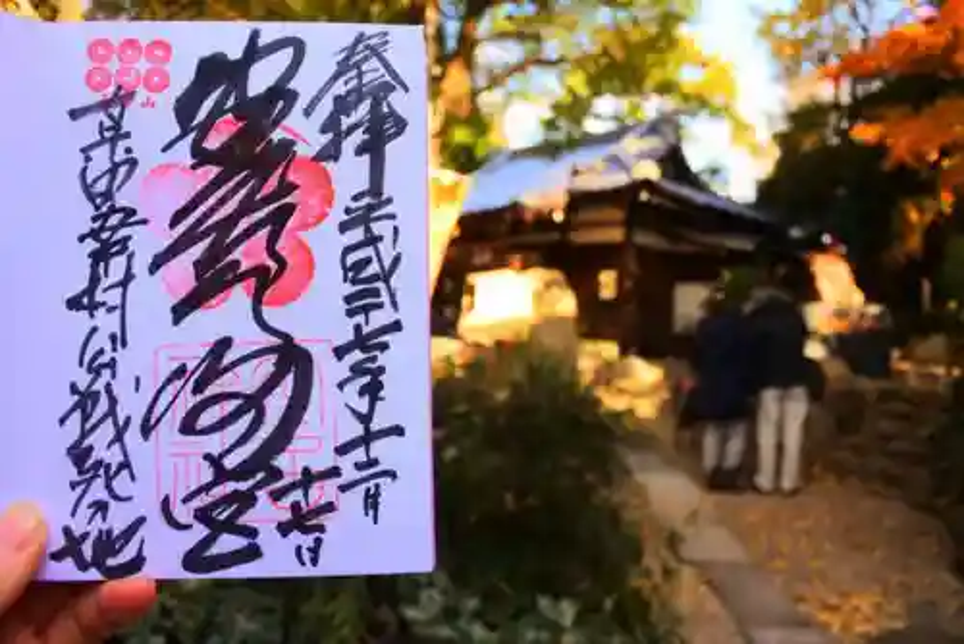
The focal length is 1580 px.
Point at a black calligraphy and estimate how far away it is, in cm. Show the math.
Position in the image: (214, 272)
Endpoints: (238, 565), (253, 29)
Size in pixels = sqrt((253 - 238)**2 + (565 - 29)**2) = 536 px
Physical size ~ 14.9 cm
Depth = focal length * physical size / size in pixels = 1580 * 14.9 / 536 = 43.9 cm
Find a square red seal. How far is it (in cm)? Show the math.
Position in the image: (193, 450)
Endpoints: (155, 442), (336, 423)
Size in pixels = sqrt((336 - 155)**2 + (442 - 423)**2) = 182 px
Physical size ~ 5.1 cm
Depth = focal length * physical size / size in pixels = 1580 * 5.1 / 182 = 44.3 cm
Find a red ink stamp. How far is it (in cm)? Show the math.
Position in the image: (253, 251)
Endpoints: (141, 201), (317, 226)
Size in pixels = sqrt((317 - 141)**2 + (226 - 201)**2) = 178 px
Physical size ~ 4.9 cm
Depth = focal length * physical size / size in pixels = 1580 * 4.9 / 178 = 43.5 cm
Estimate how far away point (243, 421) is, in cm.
44.0
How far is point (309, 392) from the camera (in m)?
0.44
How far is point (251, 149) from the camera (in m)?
0.44
